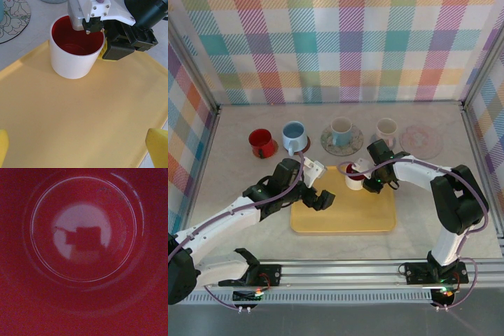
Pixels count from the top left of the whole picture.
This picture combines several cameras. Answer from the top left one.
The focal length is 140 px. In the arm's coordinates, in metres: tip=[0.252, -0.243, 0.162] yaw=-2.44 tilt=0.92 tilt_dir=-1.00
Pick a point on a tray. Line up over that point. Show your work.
Tray: pixel (71, 122)
Spot straight below the gripper: (62, 144)
Gap right in the picture ≈ 0.013 m
Gap up in the picture ≈ 0.035 m
Picture right, in the arm's axes = (cos(yaw), sin(yaw)) = (cos(-2.44), sin(-2.44)) = (-0.764, -0.645)
Picture up, in the arm's axes = (-sin(yaw), cos(yaw)) = (0.645, -0.764)
Move = gap right × picture right + gap up × picture up = 0.013 × (-0.764, -0.645) + 0.035 × (0.645, -0.764) = (0.013, -0.035) m
New position = tip + move = (0.252, -0.243) + (0.013, -0.035) = (0.265, -0.278) m
Distance to move = √(0.013² + (-0.035)²) = 0.037 m
Lined up to begin with (within 0.02 m)? 0.037 ≥ 0.02, so no
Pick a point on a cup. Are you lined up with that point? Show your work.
Cup: pixel (71, 63)
Spot straight below the gripper: (62, 144)
Gap right in the picture ≈ 0.005 m
Gap up in the picture ≈ 0.114 m
Picture right, in the arm's axes = (cos(yaw), sin(yaw)) = (cos(-2.44), sin(-2.44)) = (-0.764, -0.645)
Picture up, in the arm's axes = (-sin(yaw), cos(yaw)) = (0.645, -0.764)
Move = gap right × picture right + gap up × picture up = 0.005 × (-0.764, -0.645) + 0.114 × (0.645, -0.764) = (0.070, -0.090) m
New position = tip + move = (0.252, -0.243) + (0.070, -0.090) = (0.322, -0.333) m
Distance to move = √(0.070² + (-0.090)²) = 0.114 m
Lined up (within 0.02 m)? 0.114 ≥ 0.02, so no
